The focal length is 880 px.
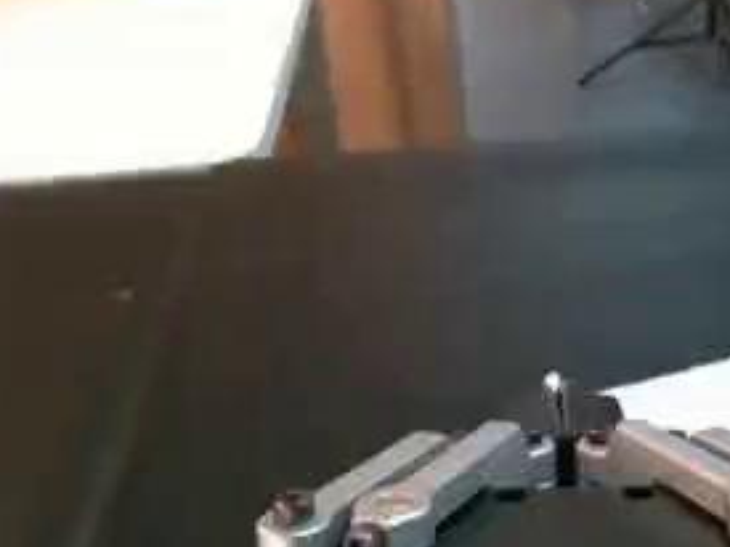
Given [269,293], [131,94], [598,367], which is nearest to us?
[598,367]

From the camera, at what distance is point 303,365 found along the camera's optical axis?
14.80 inches

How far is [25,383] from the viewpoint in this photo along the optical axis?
1.289ft

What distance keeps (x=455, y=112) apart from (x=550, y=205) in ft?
1.88

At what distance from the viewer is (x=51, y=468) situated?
0.35 meters

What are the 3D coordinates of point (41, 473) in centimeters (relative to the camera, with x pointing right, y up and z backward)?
(-11.5, -7.2, -35.1)

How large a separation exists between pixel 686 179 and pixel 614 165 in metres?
0.04

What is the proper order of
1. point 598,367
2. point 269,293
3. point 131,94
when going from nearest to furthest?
point 598,367, point 269,293, point 131,94

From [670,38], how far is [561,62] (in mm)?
343

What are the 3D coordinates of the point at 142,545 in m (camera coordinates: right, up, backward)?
(-0.072, -0.090, -0.317)

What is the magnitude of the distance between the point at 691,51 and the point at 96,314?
2.44m

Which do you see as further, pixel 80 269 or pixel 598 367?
pixel 80 269

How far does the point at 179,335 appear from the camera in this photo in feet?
1.32

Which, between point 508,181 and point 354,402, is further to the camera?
point 508,181

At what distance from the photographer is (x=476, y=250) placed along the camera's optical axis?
0.42 meters

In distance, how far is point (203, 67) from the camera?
658mm

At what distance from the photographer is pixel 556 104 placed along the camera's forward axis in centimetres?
235.1

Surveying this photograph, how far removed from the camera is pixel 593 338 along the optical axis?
35.9 centimetres

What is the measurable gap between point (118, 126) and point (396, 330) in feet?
0.98

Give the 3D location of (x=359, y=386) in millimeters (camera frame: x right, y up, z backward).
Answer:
(0, -44, -361)

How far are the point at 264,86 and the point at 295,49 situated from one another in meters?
0.09

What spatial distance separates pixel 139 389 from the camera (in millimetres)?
380
